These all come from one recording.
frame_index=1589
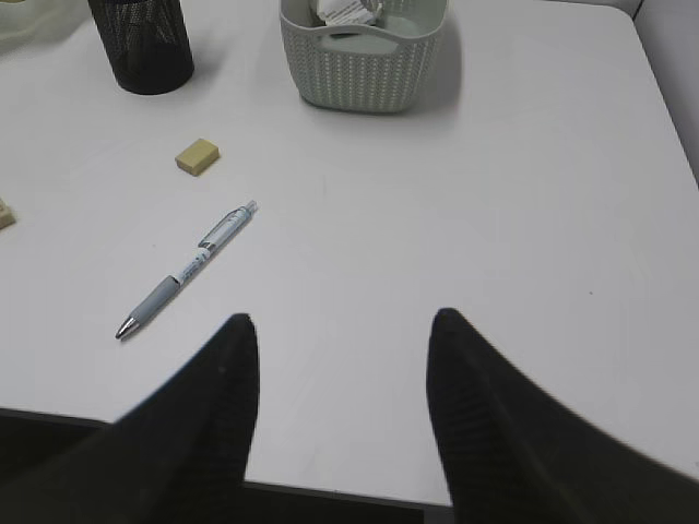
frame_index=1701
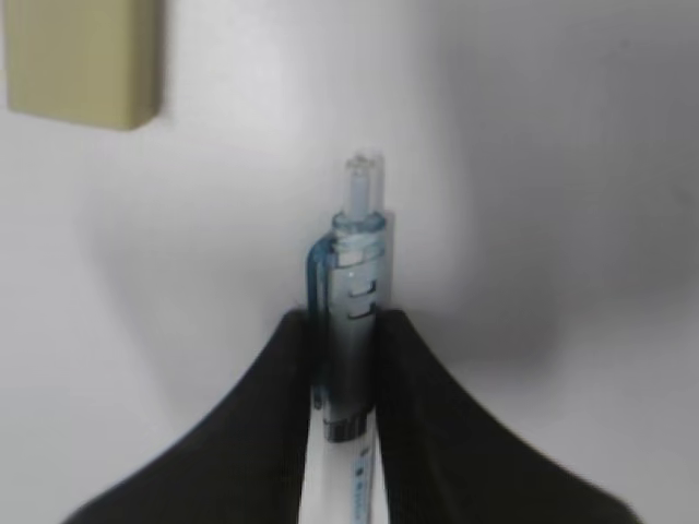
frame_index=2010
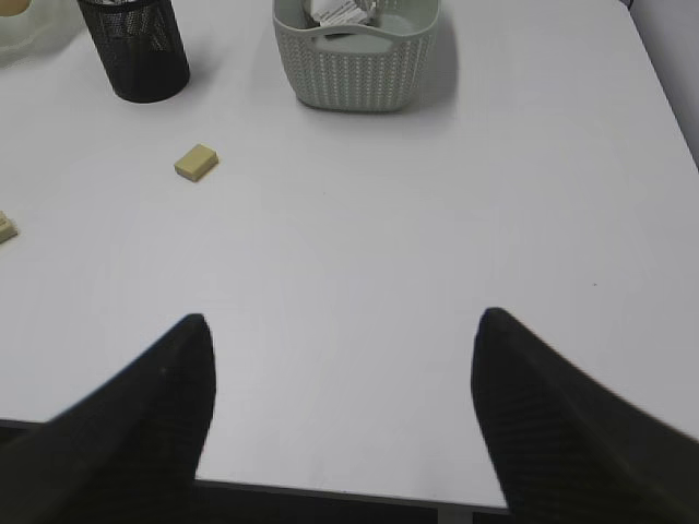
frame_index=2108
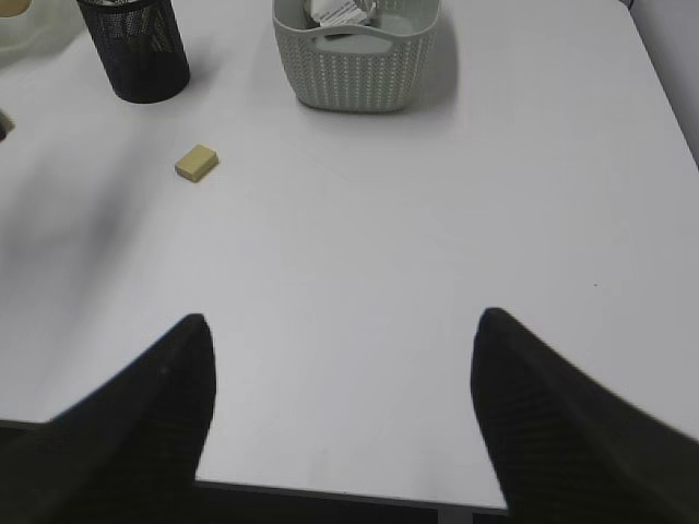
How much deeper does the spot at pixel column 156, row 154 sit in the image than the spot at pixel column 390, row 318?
about 104 millimeters
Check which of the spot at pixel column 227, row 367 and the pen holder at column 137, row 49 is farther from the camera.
the pen holder at column 137, row 49
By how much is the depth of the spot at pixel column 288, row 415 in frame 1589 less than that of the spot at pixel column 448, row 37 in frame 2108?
251 millimeters
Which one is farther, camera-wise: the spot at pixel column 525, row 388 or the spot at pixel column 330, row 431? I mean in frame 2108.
the spot at pixel column 330, row 431
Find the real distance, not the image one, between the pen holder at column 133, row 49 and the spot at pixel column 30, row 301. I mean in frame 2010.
about 244 millimeters
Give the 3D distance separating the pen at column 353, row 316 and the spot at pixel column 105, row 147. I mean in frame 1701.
about 56 millimeters
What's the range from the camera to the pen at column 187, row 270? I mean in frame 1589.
about 398 millimeters
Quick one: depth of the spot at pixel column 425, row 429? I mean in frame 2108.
about 336 millimeters
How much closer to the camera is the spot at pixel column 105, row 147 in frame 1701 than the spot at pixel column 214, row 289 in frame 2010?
301 millimeters
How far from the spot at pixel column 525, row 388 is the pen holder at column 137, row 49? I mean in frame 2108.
about 503 millimeters
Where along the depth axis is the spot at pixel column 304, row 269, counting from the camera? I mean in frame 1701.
about 108 millimeters
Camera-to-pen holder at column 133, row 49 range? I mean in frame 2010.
about 494 millimeters
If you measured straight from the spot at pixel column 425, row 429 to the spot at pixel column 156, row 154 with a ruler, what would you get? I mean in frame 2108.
about 333 millimeters
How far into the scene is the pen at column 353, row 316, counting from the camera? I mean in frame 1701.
about 108 millimeters
